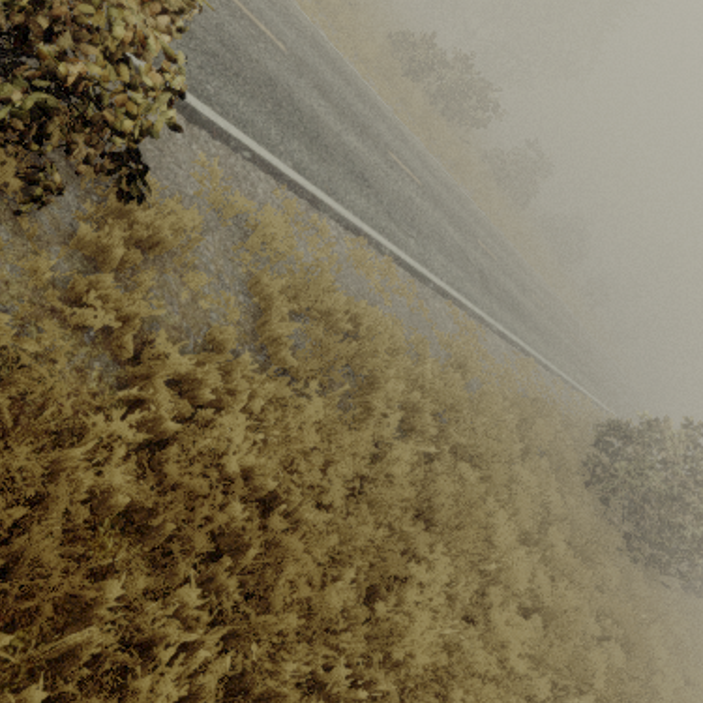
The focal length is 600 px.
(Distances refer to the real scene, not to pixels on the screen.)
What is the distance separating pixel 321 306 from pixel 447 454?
3228mm

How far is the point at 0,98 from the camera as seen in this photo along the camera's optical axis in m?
3.09

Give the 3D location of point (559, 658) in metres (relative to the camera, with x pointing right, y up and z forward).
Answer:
(2.69, -3.88, 8.35)

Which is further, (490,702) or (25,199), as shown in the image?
(490,702)

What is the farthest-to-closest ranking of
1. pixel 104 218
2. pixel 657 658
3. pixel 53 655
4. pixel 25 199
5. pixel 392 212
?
pixel 657 658
pixel 392 212
pixel 104 218
pixel 25 199
pixel 53 655

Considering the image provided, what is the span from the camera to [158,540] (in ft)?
14.0

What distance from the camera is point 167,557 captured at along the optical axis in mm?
4393

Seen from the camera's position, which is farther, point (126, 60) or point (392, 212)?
point (392, 212)

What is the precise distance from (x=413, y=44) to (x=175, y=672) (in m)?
23.7

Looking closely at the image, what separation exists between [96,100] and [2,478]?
7.52ft

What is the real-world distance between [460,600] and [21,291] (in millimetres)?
5824

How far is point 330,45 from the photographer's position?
48.2ft

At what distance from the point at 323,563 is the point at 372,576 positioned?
3.07 feet

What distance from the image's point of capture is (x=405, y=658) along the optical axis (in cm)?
567

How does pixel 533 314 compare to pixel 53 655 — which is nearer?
pixel 53 655

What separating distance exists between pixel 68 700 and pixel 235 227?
4.75m

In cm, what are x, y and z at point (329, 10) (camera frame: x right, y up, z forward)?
(-68, 1067, 1743)

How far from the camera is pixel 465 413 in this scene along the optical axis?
1016cm

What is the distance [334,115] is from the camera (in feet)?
37.8

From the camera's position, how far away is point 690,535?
1536 cm

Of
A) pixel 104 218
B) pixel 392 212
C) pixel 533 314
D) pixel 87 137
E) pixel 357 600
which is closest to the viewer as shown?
pixel 87 137

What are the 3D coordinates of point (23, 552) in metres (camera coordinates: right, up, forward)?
(-1.79, -1.06, 3.45)
